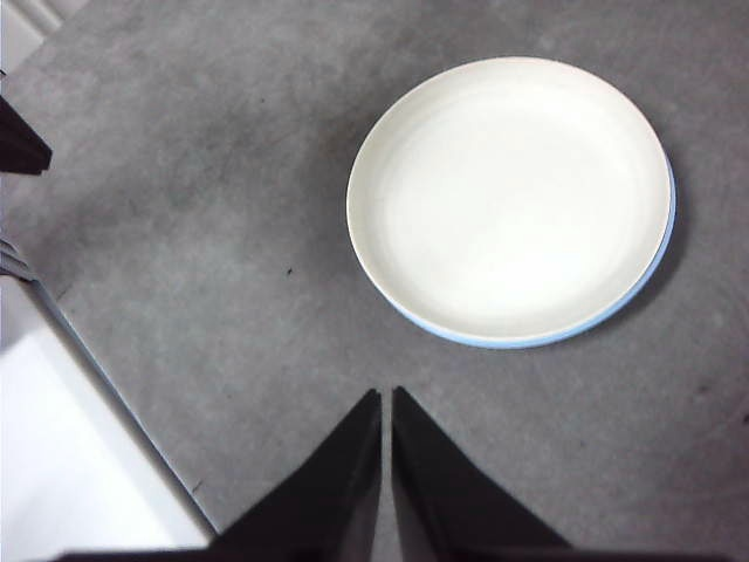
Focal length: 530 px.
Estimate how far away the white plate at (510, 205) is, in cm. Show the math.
Actual span ~ 20.1 cm
Opposite edges: (368, 274), (653, 131)
Apparent span = sqrt((653 - 368)**2 + (274 - 131)**2) = 319 px
Depth = focal length * actual span / apparent span = 530 * 20.1 / 319 = 33.4 cm
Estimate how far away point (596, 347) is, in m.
0.316
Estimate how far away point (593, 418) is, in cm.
30.0
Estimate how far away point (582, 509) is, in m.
0.283
